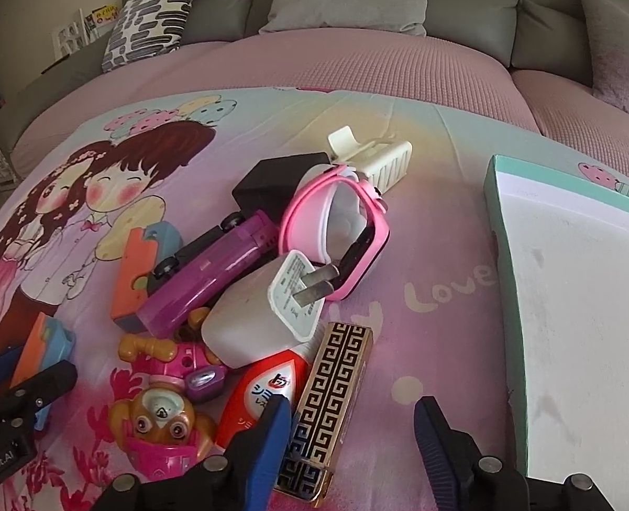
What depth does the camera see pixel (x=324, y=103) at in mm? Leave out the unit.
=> 313
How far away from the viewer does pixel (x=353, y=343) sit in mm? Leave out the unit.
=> 136
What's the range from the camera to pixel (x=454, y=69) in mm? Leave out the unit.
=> 434
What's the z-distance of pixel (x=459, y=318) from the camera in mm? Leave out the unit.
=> 148
